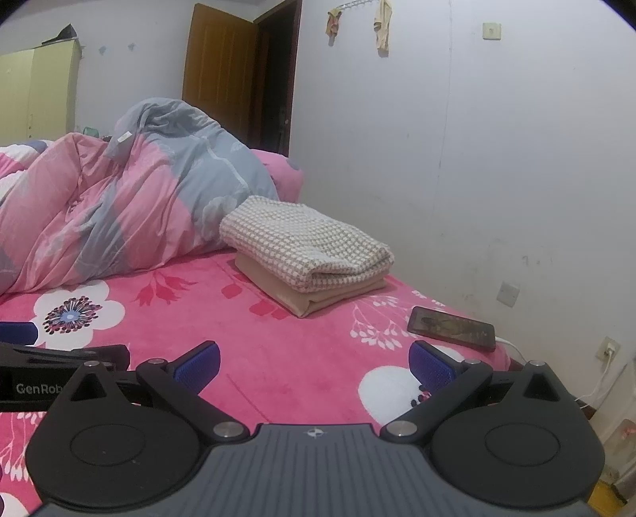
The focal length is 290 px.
Which one is closer to the lens, the spot at pixel (524, 199) or the dark phone at (451, 328), in this image?
The dark phone at (451, 328).

Which one is closer to the lens, the spot at pixel (374, 114) or the spot at pixel (358, 243), in this image?
The spot at pixel (358, 243).

Which one is closer to the lens, the spot at pixel (487, 225) or the spot at pixel (353, 232), in this image?
The spot at pixel (353, 232).

Which one is closer to the lens, the spot at pixel (264, 129) or the spot at pixel (460, 195), in this image?
The spot at pixel (460, 195).

Roughly how far is the dark phone at (451, 328) from the spot at pixel (264, 129) in the actual scene?
255.3 cm.

How far are the spot at pixel (353, 232) and the spot at pixel (460, 195) from each other?
77.7 cm.

